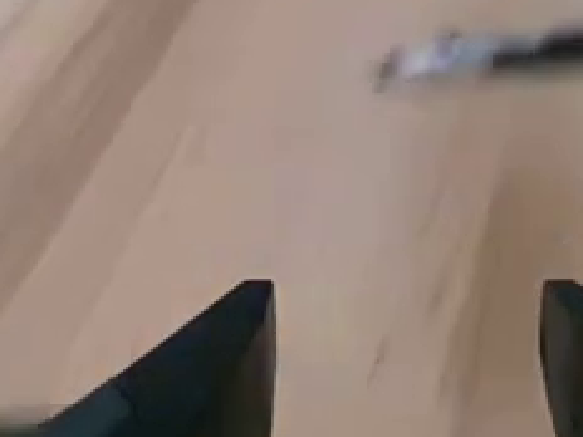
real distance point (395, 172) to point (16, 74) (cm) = 12.0
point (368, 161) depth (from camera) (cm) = 23.7
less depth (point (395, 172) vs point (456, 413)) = point (456, 413)
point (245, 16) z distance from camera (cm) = 26.9
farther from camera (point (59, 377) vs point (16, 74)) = point (16, 74)
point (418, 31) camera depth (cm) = 26.8
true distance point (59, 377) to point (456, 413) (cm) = 9.5
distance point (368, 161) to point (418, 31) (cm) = 5.9
